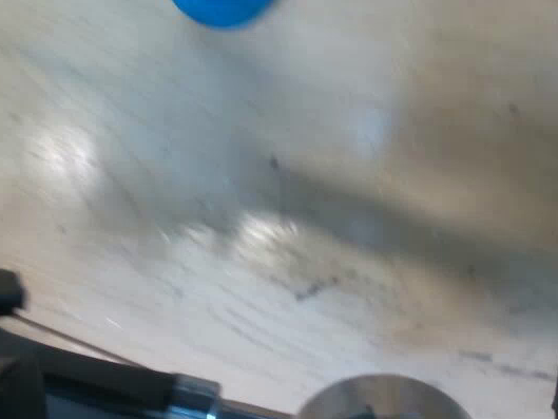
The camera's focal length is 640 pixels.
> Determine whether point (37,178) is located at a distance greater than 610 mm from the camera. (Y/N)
N
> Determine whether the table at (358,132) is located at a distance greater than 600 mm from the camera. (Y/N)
N
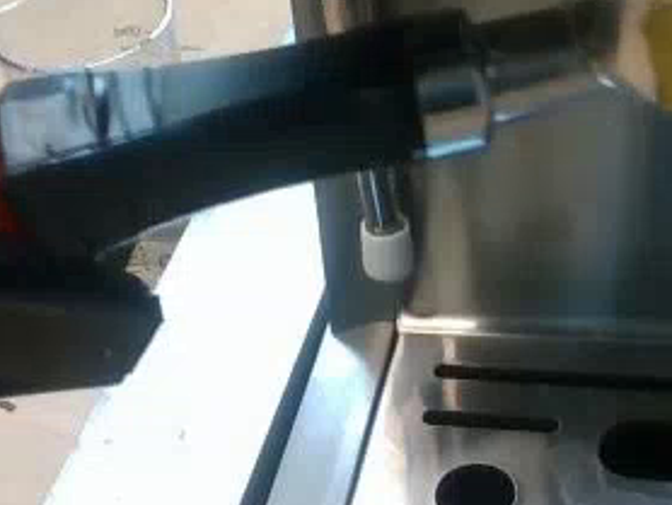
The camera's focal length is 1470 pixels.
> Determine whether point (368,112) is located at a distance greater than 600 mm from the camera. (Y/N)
N
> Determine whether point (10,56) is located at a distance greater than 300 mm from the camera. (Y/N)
Y
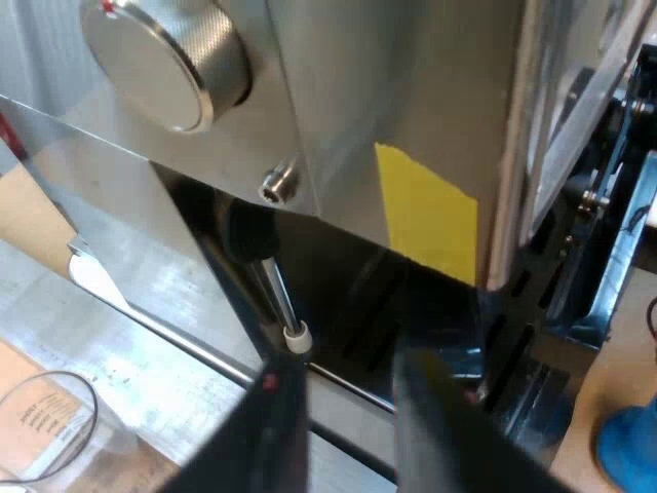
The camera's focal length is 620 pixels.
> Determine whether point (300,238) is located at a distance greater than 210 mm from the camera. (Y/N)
Y
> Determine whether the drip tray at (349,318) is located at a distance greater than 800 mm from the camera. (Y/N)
N
